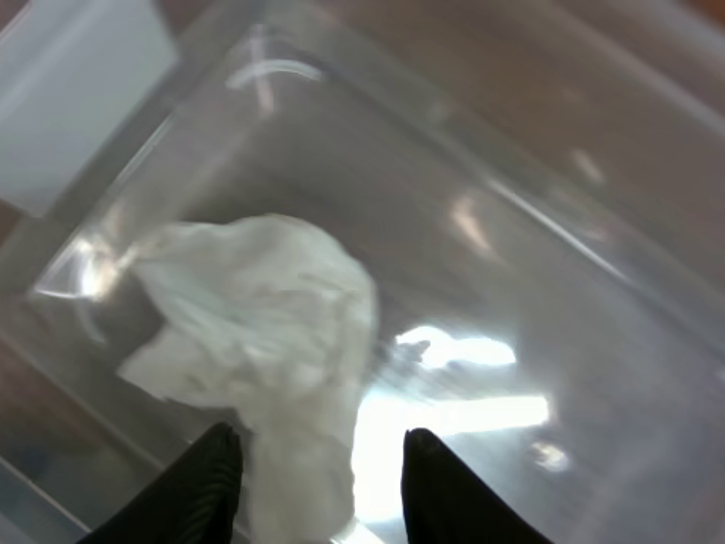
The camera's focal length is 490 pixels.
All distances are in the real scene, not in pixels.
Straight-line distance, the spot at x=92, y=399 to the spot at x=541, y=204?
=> About 20.6 centimetres.
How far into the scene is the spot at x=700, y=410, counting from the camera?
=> About 21.8 centimetres.
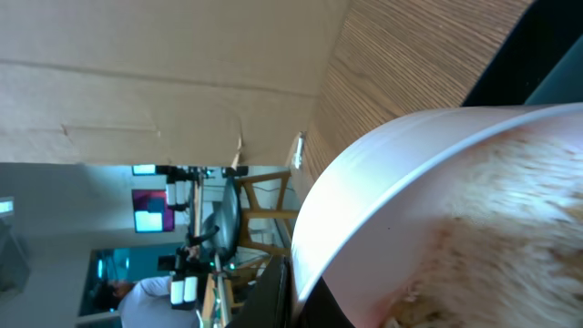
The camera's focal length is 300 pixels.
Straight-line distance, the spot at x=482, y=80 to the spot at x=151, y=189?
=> About 340.0 centimetres.
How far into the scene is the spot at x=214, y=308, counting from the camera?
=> About 152.4 centimetres.
